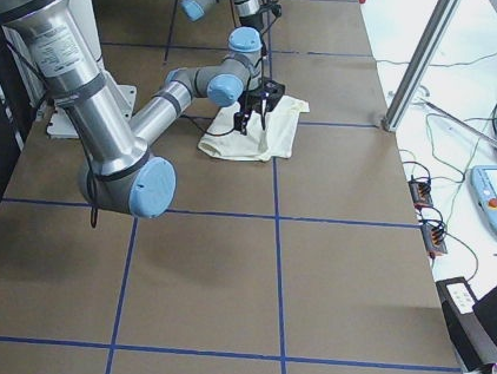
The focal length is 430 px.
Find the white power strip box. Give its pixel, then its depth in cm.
(463, 299), 113.1 cm
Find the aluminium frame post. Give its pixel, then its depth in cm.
(429, 37), 116.6 cm
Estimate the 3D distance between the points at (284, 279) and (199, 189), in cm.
37.1
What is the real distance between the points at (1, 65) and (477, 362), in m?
1.52
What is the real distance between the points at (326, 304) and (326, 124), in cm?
66.3
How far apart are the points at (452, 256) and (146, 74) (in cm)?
119.0
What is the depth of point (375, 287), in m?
1.11
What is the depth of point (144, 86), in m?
1.57
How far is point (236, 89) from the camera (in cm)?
102.4
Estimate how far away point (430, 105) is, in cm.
165.4
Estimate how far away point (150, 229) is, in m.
1.21
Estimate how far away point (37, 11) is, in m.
0.60
